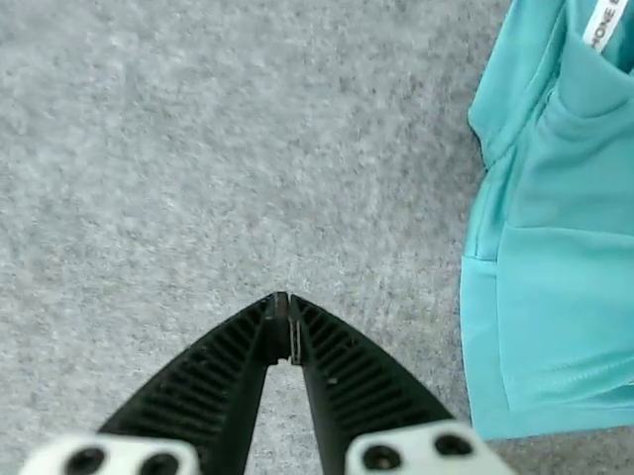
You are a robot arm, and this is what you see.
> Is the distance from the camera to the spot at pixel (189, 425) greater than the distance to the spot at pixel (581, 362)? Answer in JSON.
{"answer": false}
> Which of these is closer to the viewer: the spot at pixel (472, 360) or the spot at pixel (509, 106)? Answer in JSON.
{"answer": "spot at pixel (509, 106)"}
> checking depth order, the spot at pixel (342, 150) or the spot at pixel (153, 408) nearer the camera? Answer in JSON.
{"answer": "spot at pixel (153, 408)"}
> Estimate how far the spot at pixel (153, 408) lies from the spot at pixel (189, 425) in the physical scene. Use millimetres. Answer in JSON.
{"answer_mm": 9}
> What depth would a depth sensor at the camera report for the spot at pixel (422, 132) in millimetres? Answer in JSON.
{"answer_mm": 204}
